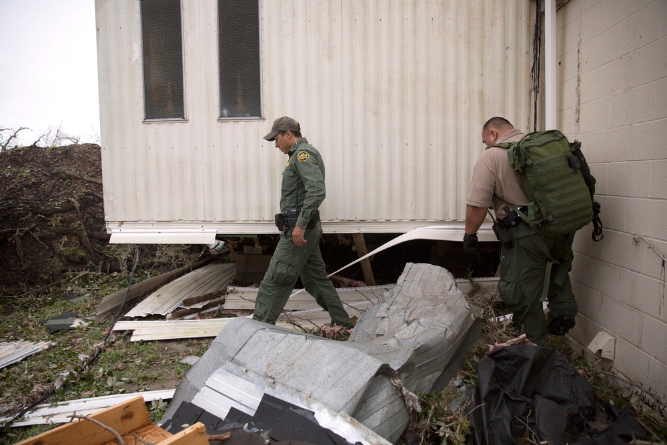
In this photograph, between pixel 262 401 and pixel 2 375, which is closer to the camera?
pixel 262 401

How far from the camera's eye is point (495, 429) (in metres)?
2.09

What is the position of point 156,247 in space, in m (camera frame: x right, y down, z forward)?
(-2.65, 0.37, 6.56)

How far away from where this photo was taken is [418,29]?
3.97 metres

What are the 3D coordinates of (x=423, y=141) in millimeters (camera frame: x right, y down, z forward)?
(839, -756, 4066)

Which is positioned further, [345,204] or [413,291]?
[345,204]

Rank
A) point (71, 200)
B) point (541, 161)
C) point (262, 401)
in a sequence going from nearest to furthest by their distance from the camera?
point (262, 401) < point (541, 161) < point (71, 200)

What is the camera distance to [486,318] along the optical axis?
318 centimetres

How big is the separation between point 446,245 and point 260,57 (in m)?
2.83

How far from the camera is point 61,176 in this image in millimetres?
7059

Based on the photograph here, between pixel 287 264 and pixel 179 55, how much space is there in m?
2.21

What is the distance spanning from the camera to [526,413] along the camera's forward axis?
86.7 inches

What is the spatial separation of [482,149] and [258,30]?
2338 millimetres

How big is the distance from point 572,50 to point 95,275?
20.1 ft

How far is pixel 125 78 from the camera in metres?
4.07

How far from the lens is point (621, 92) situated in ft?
9.59

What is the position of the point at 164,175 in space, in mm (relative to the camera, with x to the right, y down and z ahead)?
(-1605, -443, 4156)

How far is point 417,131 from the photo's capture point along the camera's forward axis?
4059 millimetres

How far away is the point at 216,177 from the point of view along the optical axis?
4.15 meters

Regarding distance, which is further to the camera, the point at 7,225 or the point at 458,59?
the point at 7,225

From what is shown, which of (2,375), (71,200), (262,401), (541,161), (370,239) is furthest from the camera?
(71,200)

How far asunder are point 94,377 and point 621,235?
12.9ft

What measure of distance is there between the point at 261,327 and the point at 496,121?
7.73ft
